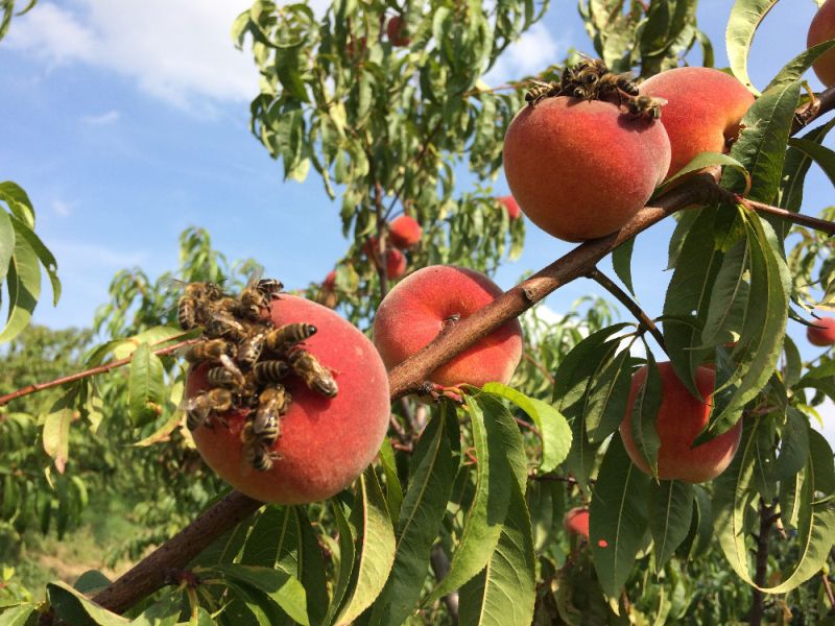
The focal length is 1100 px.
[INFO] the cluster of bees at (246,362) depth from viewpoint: 38.1 cm
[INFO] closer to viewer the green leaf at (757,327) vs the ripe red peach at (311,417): The ripe red peach
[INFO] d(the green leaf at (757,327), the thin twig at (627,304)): 7.1 cm
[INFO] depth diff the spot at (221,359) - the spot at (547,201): -8.2 cm
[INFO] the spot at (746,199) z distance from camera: 47.2 cm
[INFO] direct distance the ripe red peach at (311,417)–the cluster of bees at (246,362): 3.0 cm
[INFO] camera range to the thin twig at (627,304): 50.7 cm
